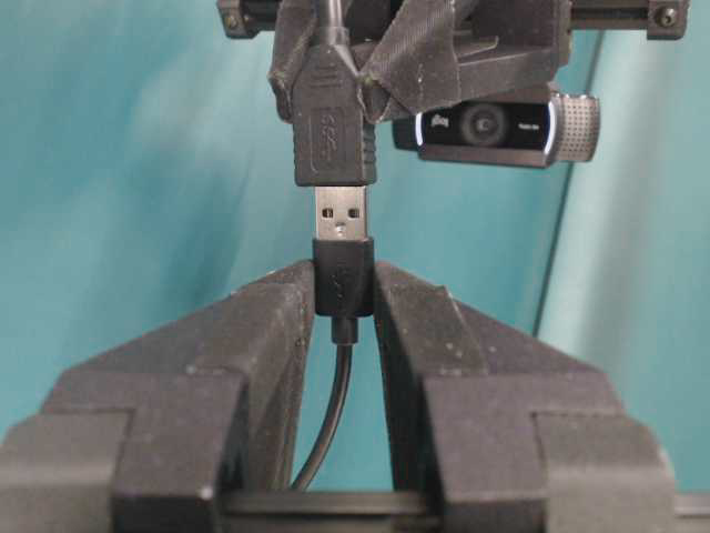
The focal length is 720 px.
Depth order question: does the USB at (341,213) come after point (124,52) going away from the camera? Nope
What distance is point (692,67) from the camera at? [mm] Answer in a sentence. Seen from the camera, point (692,67) lies at a depth of 671 millimeters.
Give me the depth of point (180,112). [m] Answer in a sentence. The camera is separated from point (180,112) by 0.304 meters.
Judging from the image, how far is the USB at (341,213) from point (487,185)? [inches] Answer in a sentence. Point (487,185) lies at a distance from the USB at (341,213) of about 14.7 inches.
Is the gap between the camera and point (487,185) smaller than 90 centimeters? Yep
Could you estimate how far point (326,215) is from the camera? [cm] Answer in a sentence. The camera is separated from point (326,215) by 16.2 centimeters.
